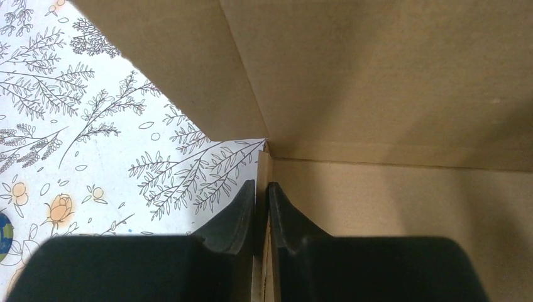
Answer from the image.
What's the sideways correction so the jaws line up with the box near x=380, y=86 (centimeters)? Probably 3.7 centimeters right.
